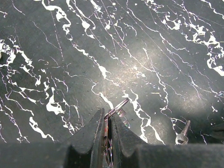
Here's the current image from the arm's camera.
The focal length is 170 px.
- Can you tell how far the point at 183,44 is from the camera?
- The camera sees the point at 183,44 at a depth of 375 millimetres.
- Work out how far the point at 24,83 is from the camera's viewpoint.
- By my estimate, the point at 24,83 is 349 millimetres from the camera.
- What's the range from the camera to the point at 137,73?
- The point at 137,73 has a depth from the camera of 361 millimetres.
- The point at 170,7 closer than 650 millimetres to the lens? (Y/N)
- Y.
- From where this photo was taken, how far away is the point at 192,124?
- In camera coordinates, the point at 192,124 has a depth of 346 millimetres.
- Could you estimate how far the point at 112,44 is from the camera?
- In this image, the depth of the point at 112,44 is roughly 370 millimetres.
- How far from the camera would you say the point at 146,19 is?
- Looking through the camera, the point at 146,19 is about 383 millimetres away.
